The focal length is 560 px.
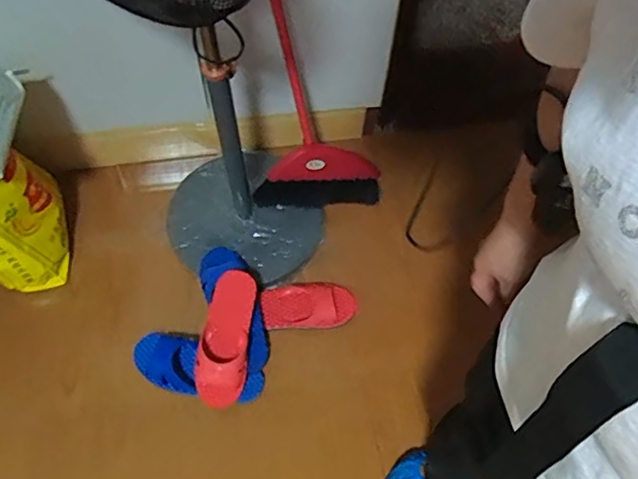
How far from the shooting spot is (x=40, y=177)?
111.7cm

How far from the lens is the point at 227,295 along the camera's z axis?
43.27 inches

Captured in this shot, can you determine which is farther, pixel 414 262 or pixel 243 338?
pixel 414 262

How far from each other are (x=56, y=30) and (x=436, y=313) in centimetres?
99.2

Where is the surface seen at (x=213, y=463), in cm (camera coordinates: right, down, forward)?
(-19.8, 41.9, 105.3)

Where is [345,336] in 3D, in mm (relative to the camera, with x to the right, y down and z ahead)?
(56, 207, 1201)

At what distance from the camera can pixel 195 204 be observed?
1257 millimetres

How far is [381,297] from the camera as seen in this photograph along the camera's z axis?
1248 millimetres

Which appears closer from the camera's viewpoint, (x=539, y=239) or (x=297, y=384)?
(x=539, y=239)

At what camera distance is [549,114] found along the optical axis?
0.446m

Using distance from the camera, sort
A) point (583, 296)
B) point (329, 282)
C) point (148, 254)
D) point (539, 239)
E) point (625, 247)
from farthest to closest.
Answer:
1. point (148, 254)
2. point (329, 282)
3. point (539, 239)
4. point (583, 296)
5. point (625, 247)

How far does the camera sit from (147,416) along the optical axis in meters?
1.121

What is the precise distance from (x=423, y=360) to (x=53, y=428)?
755 mm

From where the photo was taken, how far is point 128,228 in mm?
1368

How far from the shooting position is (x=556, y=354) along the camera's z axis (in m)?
0.407

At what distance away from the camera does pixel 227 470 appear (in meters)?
1.044

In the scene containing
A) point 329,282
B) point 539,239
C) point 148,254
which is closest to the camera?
point 539,239

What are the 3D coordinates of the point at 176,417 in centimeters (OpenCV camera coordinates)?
(-28.2, 35.3, 111.7)

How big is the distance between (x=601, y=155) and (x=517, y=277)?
1.090ft

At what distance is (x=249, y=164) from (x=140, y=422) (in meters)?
0.618

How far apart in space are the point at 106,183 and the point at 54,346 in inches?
15.57

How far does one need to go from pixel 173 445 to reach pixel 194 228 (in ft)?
1.467

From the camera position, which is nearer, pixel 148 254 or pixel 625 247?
pixel 625 247
